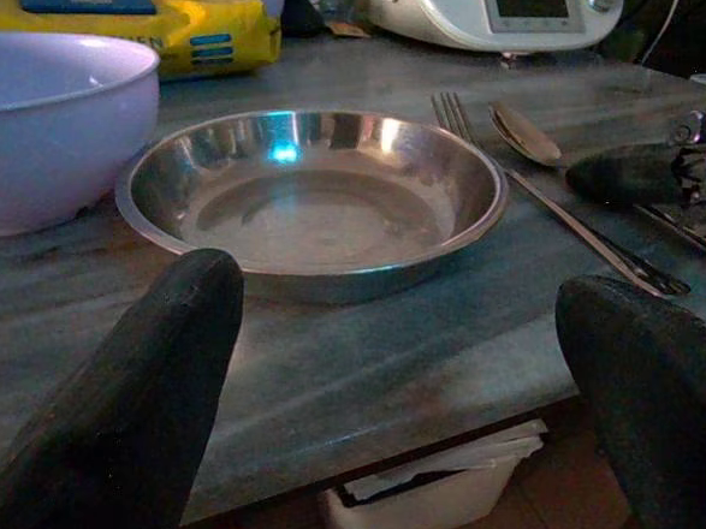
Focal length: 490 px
### Which is closest to the camera between point x=476, y=342 and point x=672, y=475?
Point x=672, y=475

### Tell me the depth offset from point x=618, y=418 to point x=402, y=203.
~0.157 m

### How distant is point x=61, y=125 from point x=476, y=342?
~0.162 m

### Need depth of point x=61, y=125 from the camera.
~0.171 m

### Please report the distance between the lens and point x=606, y=305.
~0.083 m

### From where this photo was taken, how far away is point x=644, y=504?
~0.071 m

